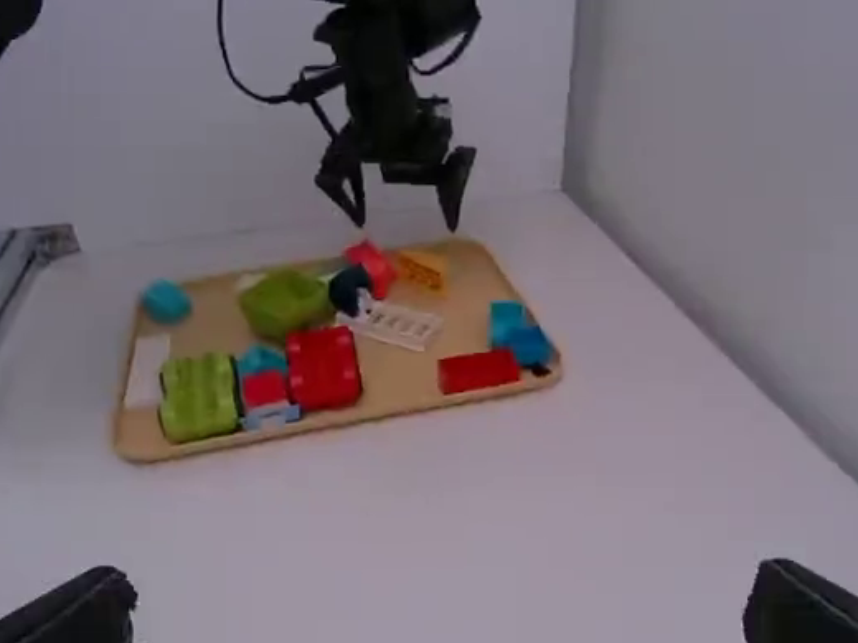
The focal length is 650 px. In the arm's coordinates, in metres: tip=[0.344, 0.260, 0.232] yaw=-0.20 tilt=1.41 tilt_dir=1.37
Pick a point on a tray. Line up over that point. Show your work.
Tray: at (406, 399)
Going straight down, the gripper lands: below the image
Gap right in the image ≈ -0.033 m
Gap up in the image ≈ 0.368 m
Image right, in the arm's axes = (cos(yaw), sin(yaw)) = (cos(-0.20), sin(-0.20)) = (0.980, -0.199)
Image up, in the arm's axes = (-sin(yaw), cos(yaw)) = (0.199, 0.980)
Move = gap right · image right + gap up · image up = -0.033 · (0.980, -0.199) + 0.368 · (0.199, 0.980) = (0.041, 0.367) m
Target = tip + move = (0.344, 0.260) + (0.041, 0.367) = (0.385, 0.627) m
Length of the move = √(0.041² + 0.367²) = 0.369 m
Already lined up (within 0.02 m)? 0.369 ≥ 0.02, so no
